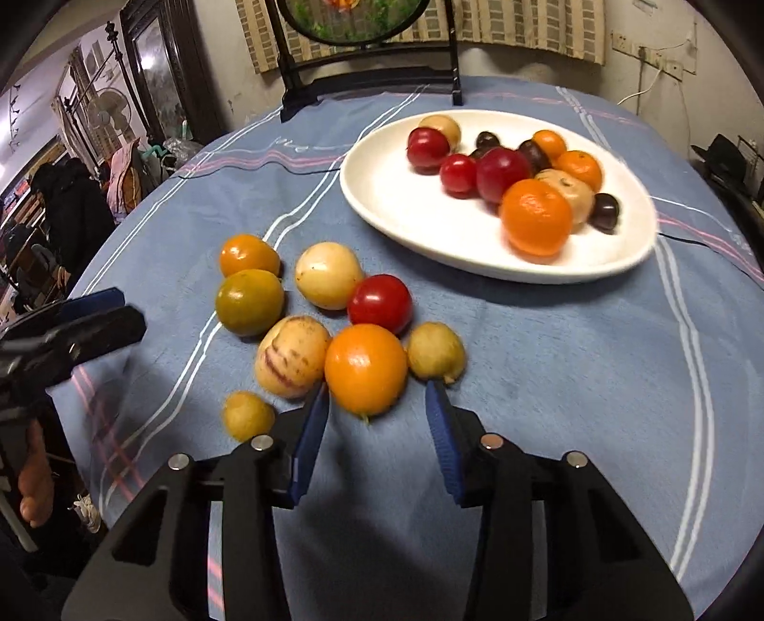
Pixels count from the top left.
Looking at the picture, what's the actual width of the orange fruit @ (367, 365)?
A. 87 millimeters B. 35 millimeters C. 22 millimeters D. 55 millimeters
-> B
How far is the black stand @ (298, 95) from me, looking through this camera?
A. 484 millimeters B. 105 millimeters C. 1042 millimeters D. 225 millimeters
-> A
Which is the more faraway one, the white plate @ (404, 203) or the orange fruit @ (367, 365)?
A. the white plate B. the orange fruit
-> A
